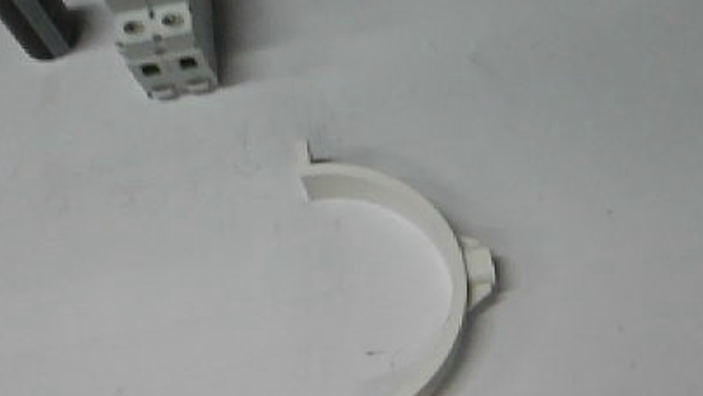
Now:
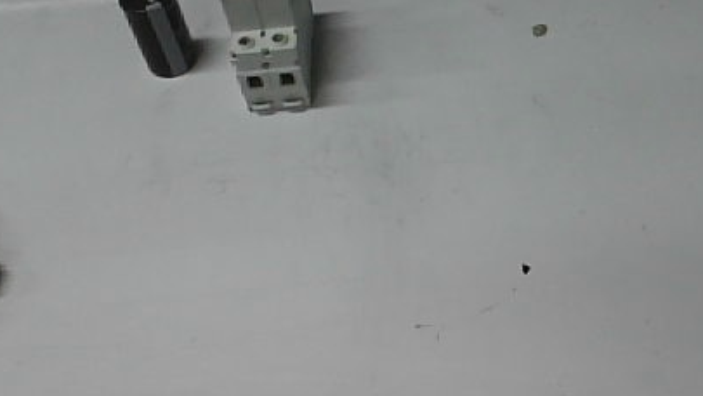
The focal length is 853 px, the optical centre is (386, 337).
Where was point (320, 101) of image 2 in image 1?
[230, 78]
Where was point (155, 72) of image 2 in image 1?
[31, 54]
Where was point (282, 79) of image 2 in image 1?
[181, 63]
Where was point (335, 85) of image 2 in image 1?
[246, 56]
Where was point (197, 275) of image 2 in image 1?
[114, 311]
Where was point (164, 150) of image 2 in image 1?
[56, 155]
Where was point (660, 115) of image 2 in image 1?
[617, 69]
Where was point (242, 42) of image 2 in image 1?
[128, 28]
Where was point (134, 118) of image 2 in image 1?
[16, 117]
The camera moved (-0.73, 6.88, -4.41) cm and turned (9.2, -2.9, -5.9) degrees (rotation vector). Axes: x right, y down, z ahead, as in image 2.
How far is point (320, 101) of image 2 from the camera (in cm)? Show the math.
Same point in image 1: (230, 78)
Lens distortion: small
With the camera's turn undone = (230, 78) rotated by (-9.2, 2.9, 5.9) degrees = (298, 211)
Shift in y = 211 - 101 = 110 px
Pixels from centre = 211 - 337 = -126 px
Depth = (focal length * move down - pixels from centre * move ahead) / shift = (853 * 6.88 - (-126) * (-4.41)) / 110 = (5868.64 - 555.66) / 110 = 5312.98 / 110 = 48.3 cm
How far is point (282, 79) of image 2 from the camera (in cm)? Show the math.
Same point in image 1: (181, 63)
Lens distortion: small
With the camera's turn undone = (181, 63) rotated by (-9.2, 2.9, 5.9) degrees = (254, 193)
Shift in y = 193 - 79 = 114 px
Pixels from centre = 193 - 337 = -144 px
Depth = (focal length * move down - pixels from centre * move ahead) / shift = (853 * 6.88 - (-144) * (-4.41)) / 114 = (5868.64 - 635.04) / 114 = 5233.6 / 114 = 45.9 cm
